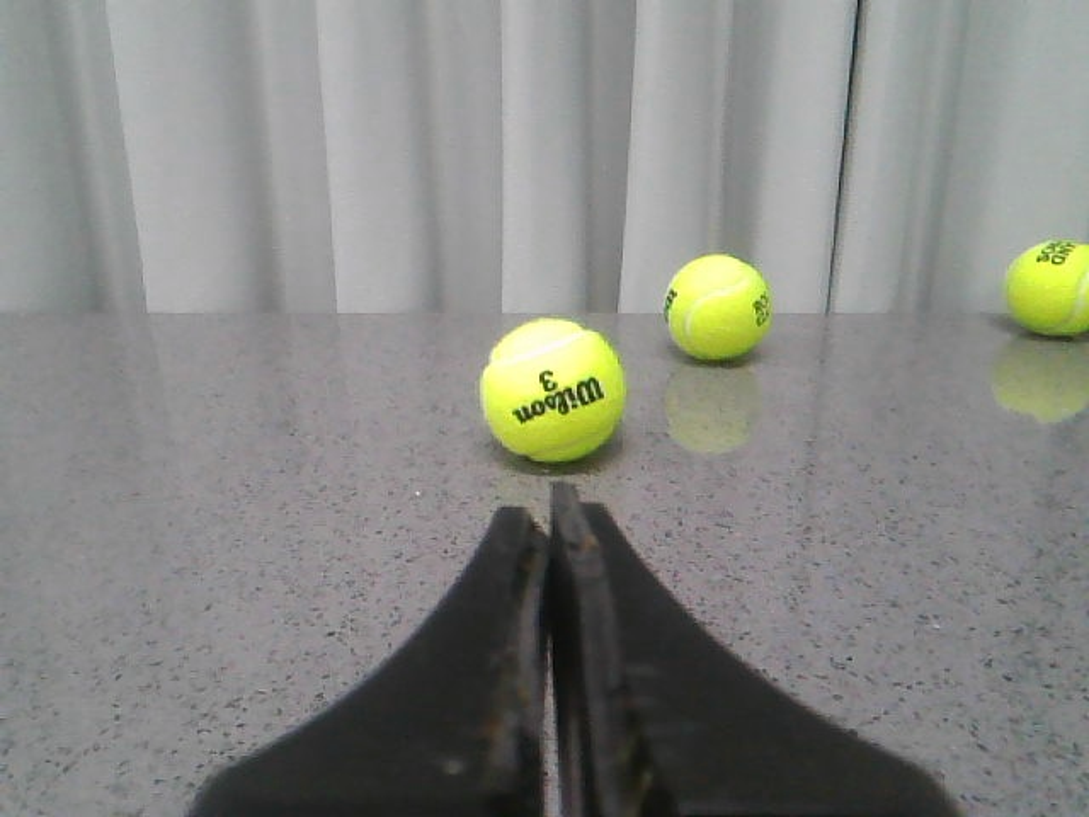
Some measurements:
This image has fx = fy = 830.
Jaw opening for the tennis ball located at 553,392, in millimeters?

66 mm

